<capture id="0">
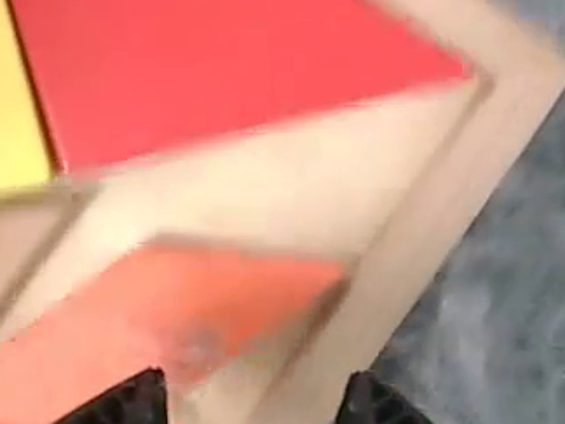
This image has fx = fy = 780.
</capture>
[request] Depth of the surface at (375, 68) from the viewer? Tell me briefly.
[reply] Estimated at 0.130 m.
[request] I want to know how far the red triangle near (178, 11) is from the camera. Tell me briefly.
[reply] The red triangle near (178, 11) sits about 0.126 m away.
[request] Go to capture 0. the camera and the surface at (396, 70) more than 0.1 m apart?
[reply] yes
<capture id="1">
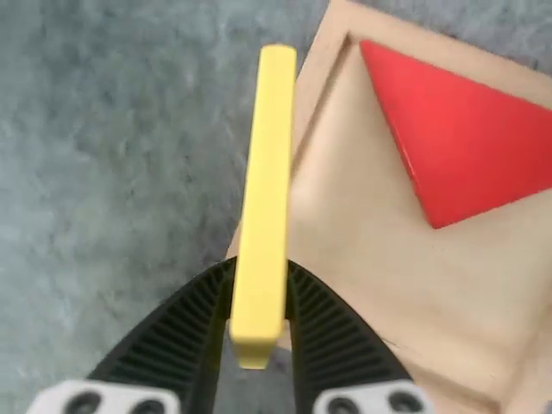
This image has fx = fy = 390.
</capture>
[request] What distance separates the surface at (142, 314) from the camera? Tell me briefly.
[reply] Estimated at 0.159 m.
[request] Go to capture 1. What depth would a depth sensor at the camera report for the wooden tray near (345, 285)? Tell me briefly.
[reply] Depth: 0.141 m.
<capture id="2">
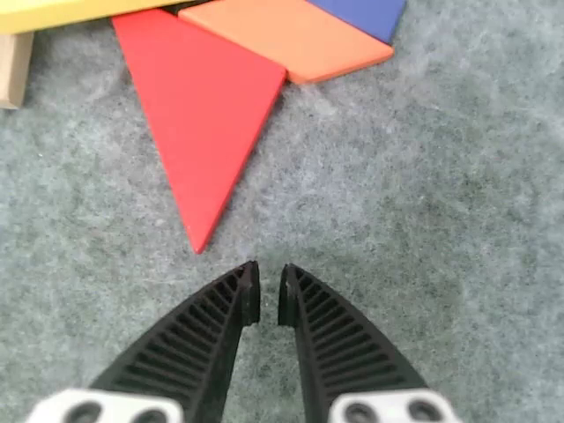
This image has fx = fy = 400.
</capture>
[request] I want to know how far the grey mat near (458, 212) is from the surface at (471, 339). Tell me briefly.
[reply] Close to 0.046 m.
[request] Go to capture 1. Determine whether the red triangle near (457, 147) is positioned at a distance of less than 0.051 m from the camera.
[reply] no
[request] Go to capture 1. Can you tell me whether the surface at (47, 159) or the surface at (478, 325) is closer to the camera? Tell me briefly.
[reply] The surface at (478, 325) is closer.
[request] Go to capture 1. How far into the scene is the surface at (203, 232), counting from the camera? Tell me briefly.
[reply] 0.151 m or so.
